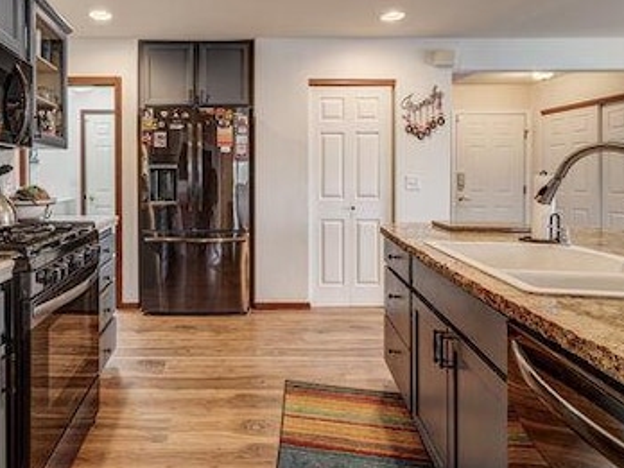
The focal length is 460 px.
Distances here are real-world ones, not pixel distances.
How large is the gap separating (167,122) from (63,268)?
2.25m

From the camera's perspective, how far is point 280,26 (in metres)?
3.50

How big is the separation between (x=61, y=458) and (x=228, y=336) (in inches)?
68.8

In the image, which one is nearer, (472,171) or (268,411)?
(268,411)

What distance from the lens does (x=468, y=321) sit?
4.59ft

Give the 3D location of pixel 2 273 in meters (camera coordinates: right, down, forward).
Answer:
(-0.89, 0.11, 1.23)

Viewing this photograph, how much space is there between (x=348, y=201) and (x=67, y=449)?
2997 mm

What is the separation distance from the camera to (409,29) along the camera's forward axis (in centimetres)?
380

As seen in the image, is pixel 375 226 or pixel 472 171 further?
pixel 472 171

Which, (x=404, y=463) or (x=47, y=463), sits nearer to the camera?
(x=47, y=463)

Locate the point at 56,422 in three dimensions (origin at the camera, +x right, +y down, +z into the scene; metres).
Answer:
(-0.92, 0.67, 1.62)

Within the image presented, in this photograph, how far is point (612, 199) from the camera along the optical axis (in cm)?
531

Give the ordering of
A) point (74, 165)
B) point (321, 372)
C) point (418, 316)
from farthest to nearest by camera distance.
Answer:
point (74, 165)
point (321, 372)
point (418, 316)

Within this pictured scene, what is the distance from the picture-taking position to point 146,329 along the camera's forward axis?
11.4ft

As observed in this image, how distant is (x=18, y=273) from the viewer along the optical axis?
1.31 metres

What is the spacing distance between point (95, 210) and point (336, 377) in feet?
10.9

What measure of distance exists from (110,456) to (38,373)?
71cm

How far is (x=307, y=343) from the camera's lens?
3352mm

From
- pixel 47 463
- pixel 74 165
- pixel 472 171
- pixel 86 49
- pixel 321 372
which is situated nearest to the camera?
pixel 47 463

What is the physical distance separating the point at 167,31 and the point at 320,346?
2692 mm

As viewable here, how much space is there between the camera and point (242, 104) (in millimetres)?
3769

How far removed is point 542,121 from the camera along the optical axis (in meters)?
5.87

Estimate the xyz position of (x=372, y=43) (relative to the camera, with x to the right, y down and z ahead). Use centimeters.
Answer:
(51, -170, 402)
